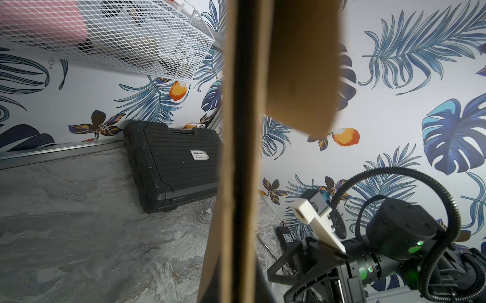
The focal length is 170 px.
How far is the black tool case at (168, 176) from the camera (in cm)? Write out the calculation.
True size ≈ 27.0 cm
Edges: (166, 211), (173, 128)
Size in pixels = √((173 - 166)² + (211 - 128)²) = 83 px
Depth = focal length · true size / size in pixels = 170 · 27.0 / 83 = 55.3 cm
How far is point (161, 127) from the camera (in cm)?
57.8
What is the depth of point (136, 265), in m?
0.36
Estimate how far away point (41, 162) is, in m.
0.38
